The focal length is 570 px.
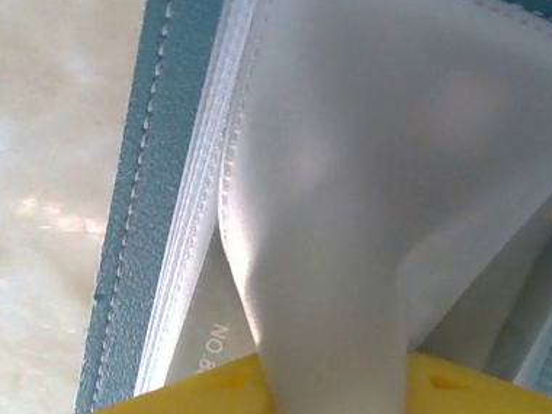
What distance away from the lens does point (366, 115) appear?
8.4 cm

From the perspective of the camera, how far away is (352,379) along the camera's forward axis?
3.56 inches

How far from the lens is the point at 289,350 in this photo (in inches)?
3.54

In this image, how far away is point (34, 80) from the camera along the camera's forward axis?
0.322 ft

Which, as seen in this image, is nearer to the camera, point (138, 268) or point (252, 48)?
point (252, 48)

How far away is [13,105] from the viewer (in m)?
0.100

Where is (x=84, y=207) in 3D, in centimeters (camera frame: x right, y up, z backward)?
(-3.3, 0.0, -10.4)

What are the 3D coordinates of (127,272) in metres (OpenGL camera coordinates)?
(-0.026, -0.011, -0.106)

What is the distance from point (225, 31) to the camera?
0.089 m

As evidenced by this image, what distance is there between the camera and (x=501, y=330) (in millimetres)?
97

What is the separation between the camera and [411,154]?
86 millimetres

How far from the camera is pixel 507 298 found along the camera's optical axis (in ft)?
0.312

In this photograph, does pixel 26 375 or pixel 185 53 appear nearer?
pixel 185 53

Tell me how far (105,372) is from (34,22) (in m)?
0.064

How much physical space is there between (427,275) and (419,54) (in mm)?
35

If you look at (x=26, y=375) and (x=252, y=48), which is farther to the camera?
(x=26, y=375)

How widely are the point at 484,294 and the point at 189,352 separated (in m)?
0.054

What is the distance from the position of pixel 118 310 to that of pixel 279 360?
34 mm

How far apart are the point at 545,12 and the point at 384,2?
0.025 m

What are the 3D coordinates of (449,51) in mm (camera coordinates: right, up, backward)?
(26, 23, -82)

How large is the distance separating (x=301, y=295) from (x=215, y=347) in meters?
0.028
